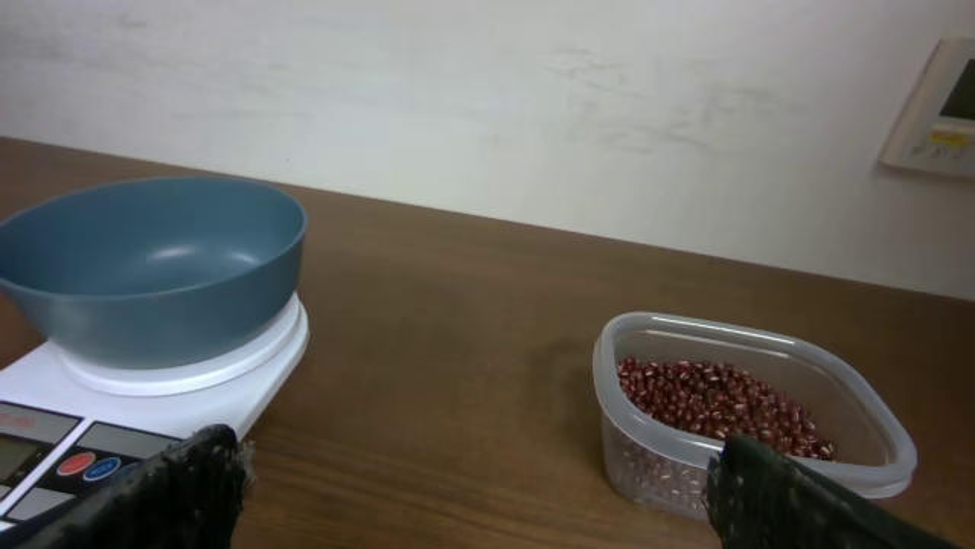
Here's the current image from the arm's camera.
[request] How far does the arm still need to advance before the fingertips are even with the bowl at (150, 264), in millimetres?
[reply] Roughly 262 mm.
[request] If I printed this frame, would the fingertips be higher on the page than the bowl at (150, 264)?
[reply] No.
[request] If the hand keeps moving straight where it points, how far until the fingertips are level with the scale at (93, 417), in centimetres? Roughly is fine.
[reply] Something like 14 cm.
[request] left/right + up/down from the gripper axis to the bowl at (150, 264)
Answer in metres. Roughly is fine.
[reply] To center the bowl at (150, 264) on the tool axis, the gripper moves 0.25 m to the left and 0.07 m down.
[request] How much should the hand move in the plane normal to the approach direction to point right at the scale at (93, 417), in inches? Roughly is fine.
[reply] You'd move 9 in to the left and 4 in down.
